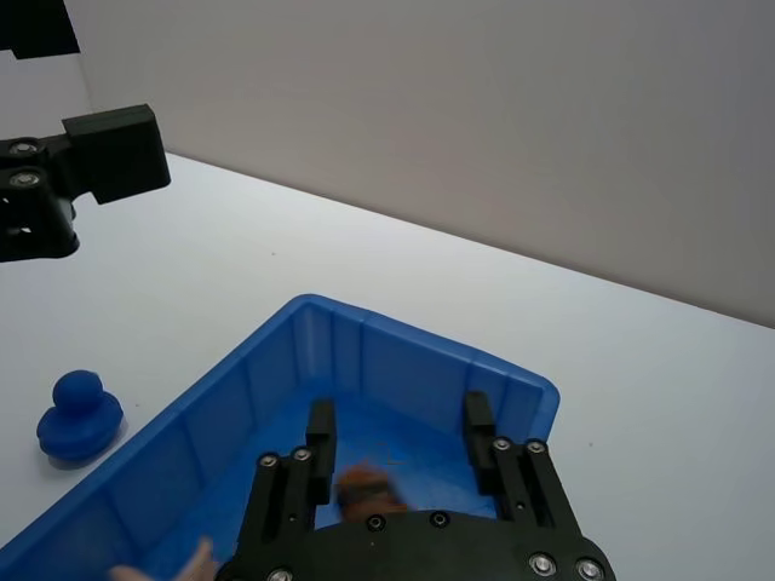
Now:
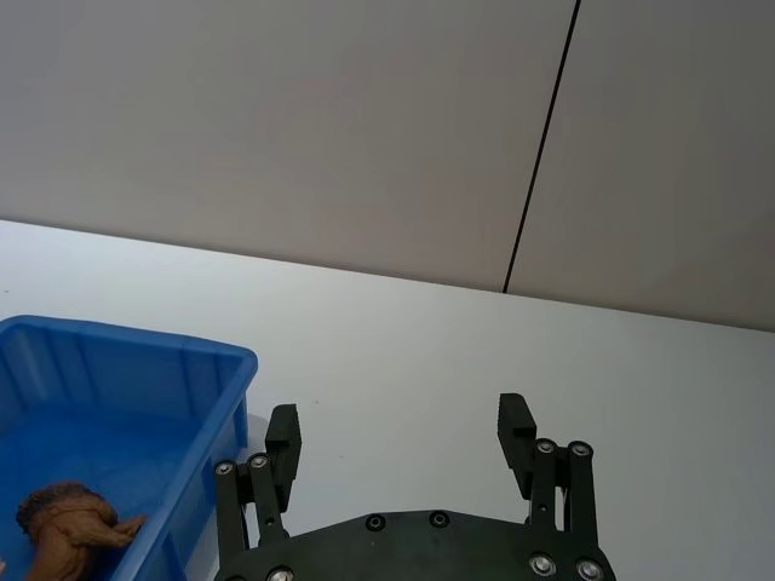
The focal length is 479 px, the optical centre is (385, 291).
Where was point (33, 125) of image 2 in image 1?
[309, 94]
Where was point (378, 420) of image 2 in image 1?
[672, 487]
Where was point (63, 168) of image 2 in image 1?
[327, 138]
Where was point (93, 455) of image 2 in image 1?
[360, 452]
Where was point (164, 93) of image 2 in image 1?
[443, 65]
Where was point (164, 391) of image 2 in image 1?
[435, 400]
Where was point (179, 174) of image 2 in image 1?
[439, 153]
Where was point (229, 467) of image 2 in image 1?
on the gripper
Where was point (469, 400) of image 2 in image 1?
out of view
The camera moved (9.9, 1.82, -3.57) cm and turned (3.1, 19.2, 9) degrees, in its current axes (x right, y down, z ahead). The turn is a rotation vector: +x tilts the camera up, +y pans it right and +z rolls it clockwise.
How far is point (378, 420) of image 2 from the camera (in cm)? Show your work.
Match in image 1: (672, 487)
Lens distortion: small
Without the rotation = (672, 487) rotated by (-3.1, -19.2, -9) degrees = (513, 459)
Shift in x = 513 - 378 = 135 px
Pixels from centre = 513 - 385 = 128 px
Depth = (focal length * move right - pixels from centre * move ahead) / shift = (479 * 9.9 - 128 * (-3.57)) / 135 = (4742.1 - (-456.96)) / 135 = 5199.06 / 135 = 38.5 cm
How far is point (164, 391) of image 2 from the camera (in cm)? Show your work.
Match in image 1: (435, 400)
Lens distortion: small
Without the rotation = (435, 400) rotated by (-3.1, -19.2, -9) degrees = (292, 433)
Shift in x = 292 - 164 = 128 px
Pixels from centre = 292 - 385 = -93 px
Depth = (focal length * move right - pixels from centre * move ahead) / shift = (479 * 9.9 - (-93) * (-3.57)) / 128 = (4742.1 - 332.01) / 128 = 4410.09 / 128 = 34.5 cm
